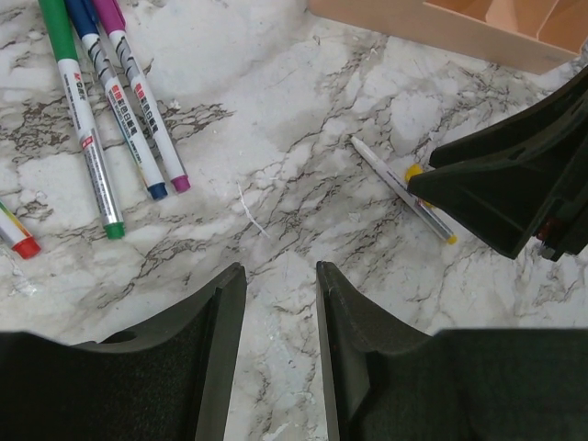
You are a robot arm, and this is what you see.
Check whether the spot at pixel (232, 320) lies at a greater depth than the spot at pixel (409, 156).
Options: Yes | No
No
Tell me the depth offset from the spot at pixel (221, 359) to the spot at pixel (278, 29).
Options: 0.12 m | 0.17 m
0.17 m
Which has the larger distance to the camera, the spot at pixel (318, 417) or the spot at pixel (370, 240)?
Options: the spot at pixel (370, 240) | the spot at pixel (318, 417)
the spot at pixel (370, 240)
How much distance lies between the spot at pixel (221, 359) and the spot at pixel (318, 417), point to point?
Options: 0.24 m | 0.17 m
0.17 m
